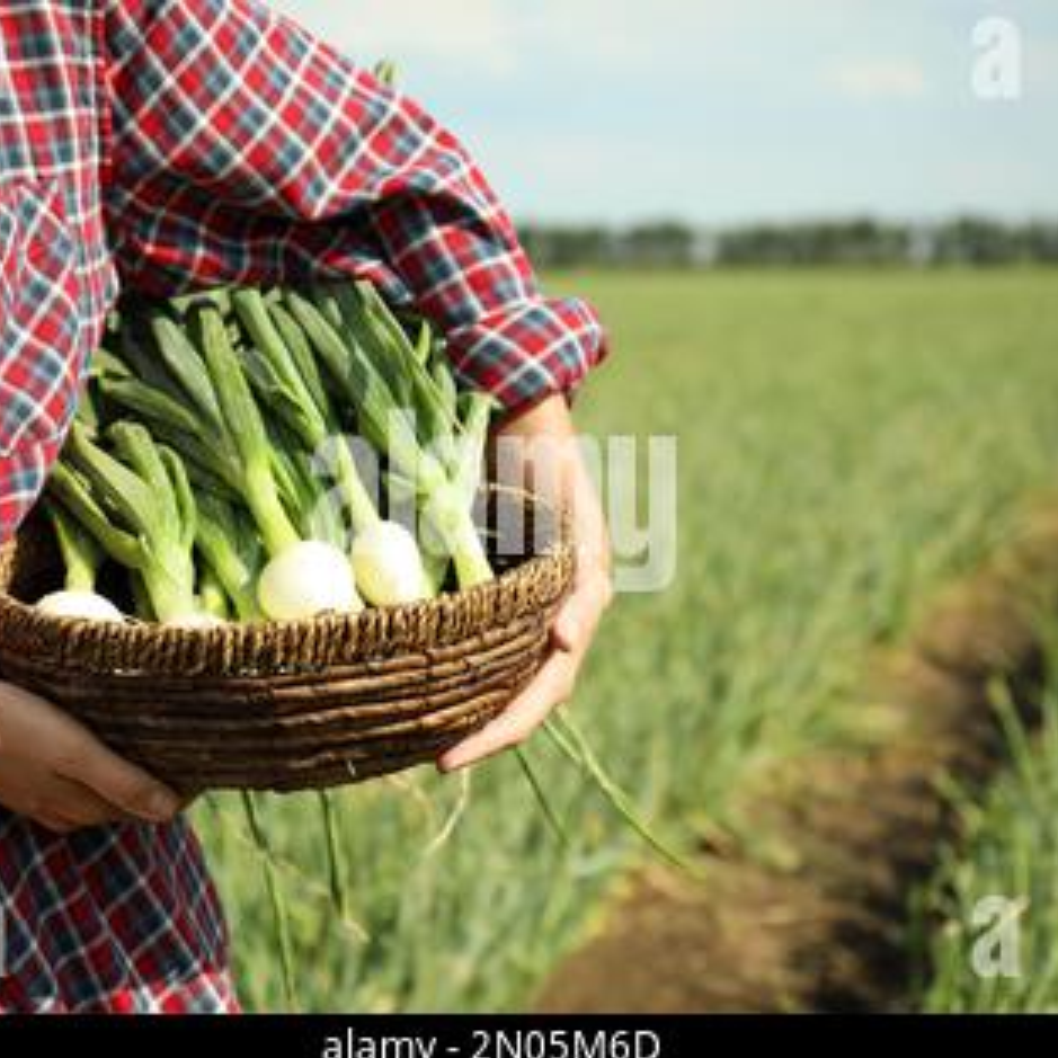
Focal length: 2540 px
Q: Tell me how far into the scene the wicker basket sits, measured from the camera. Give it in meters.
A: 1.32
